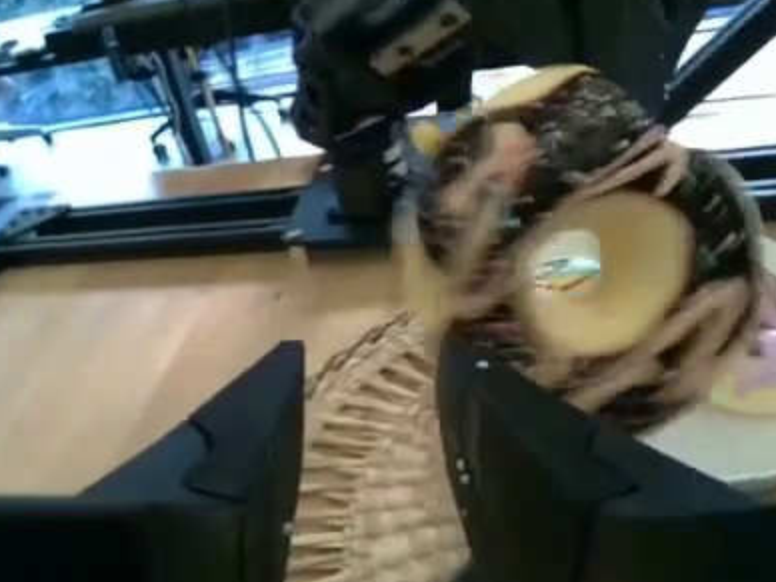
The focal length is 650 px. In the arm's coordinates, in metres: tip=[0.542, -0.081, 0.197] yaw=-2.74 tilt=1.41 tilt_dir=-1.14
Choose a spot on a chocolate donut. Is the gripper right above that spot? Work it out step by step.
Chocolate donut: at (559, 163)
Going straight down, the gripper lands: below the picture
Error right in the picture: about 0.043 m
Error up in the picture: about 0.036 m
Picture right, in the arm's axes = (cos(yaw), sin(yaw)) = (cos(-2.74), sin(-2.74)) = (-0.920, -0.391)
Picture up, in the arm's axes = (-sin(yaw), cos(yaw)) = (0.391, -0.920)
Move = error right * picture right + error up * picture up = 0.043 * (-0.920, -0.391) + 0.036 * (0.391, -0.920) = (-0.025, -0.050) m
Target = tip + move = (0.542, -0.081) + (-0.025, -0.050) = (0.517, -0.131) m
Length of the move = sqrt((-0.025)^2 + (-0.050)^2) = 0.056 m
Lined up (within 0.02 m)? 0.056 >= 0.02, so no
